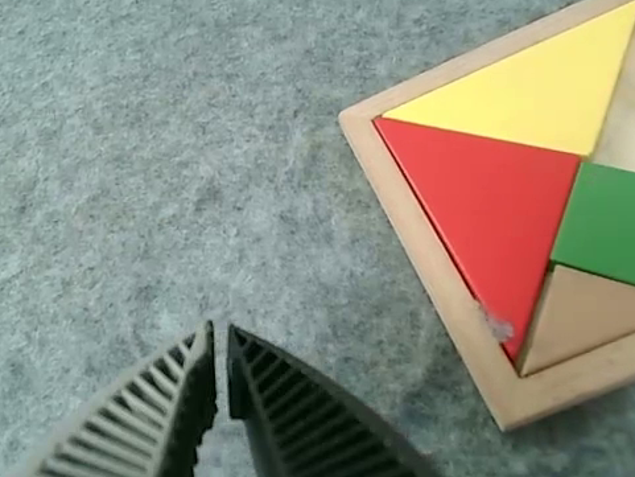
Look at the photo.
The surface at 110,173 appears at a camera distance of 24.5 centimeters.
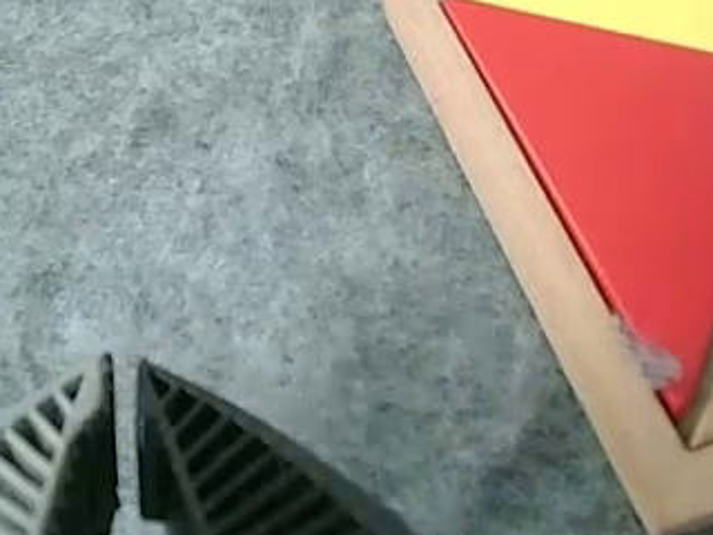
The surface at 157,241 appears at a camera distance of 20.9 centimeters.
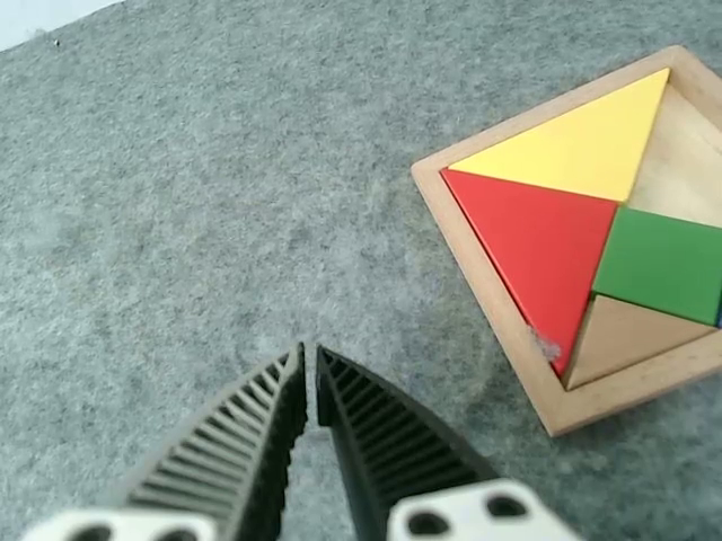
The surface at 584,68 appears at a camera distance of 23.0 centimeters.
